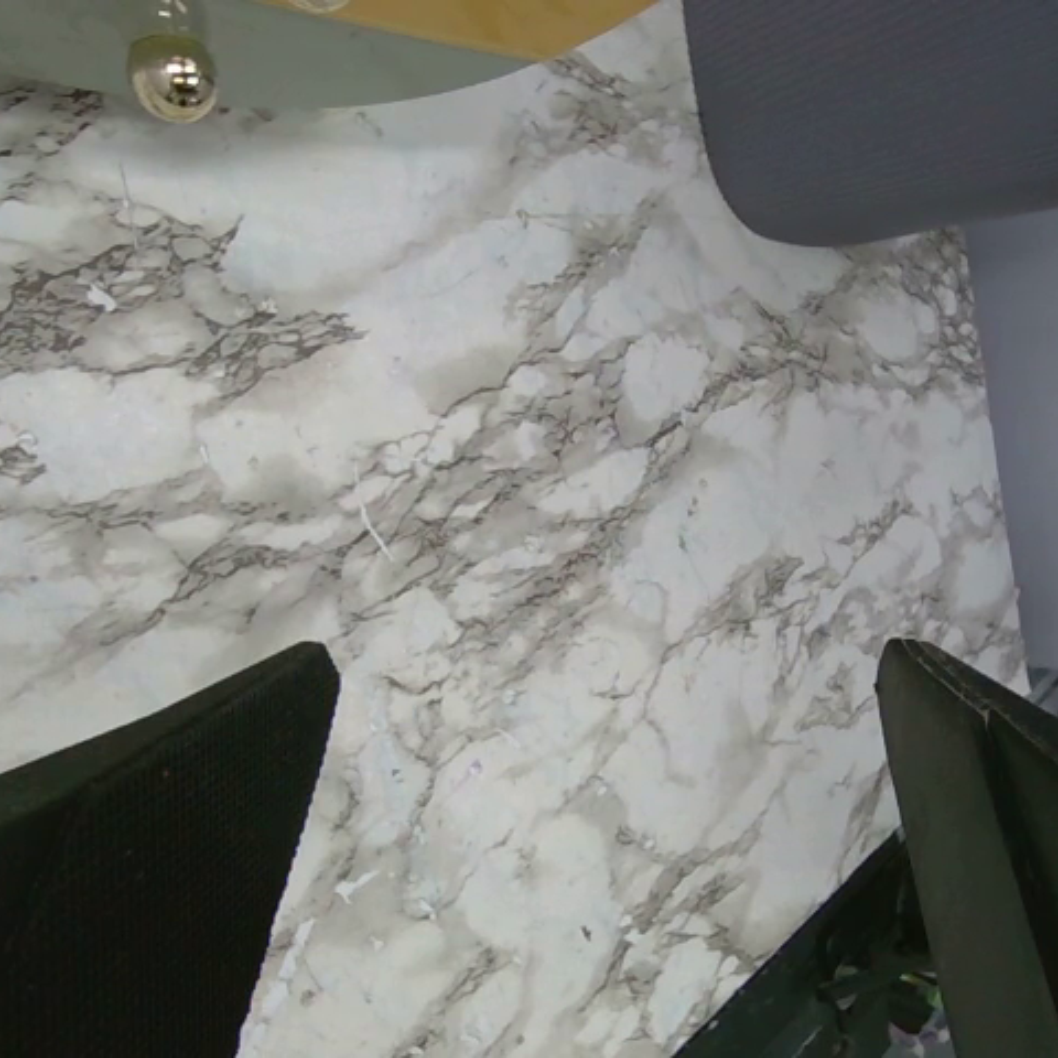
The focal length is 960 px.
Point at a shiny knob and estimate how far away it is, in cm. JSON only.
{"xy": [170, 65], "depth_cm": 25.6}
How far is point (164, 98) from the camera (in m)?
0.260
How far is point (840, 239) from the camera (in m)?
0.567
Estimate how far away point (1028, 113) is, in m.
0.411
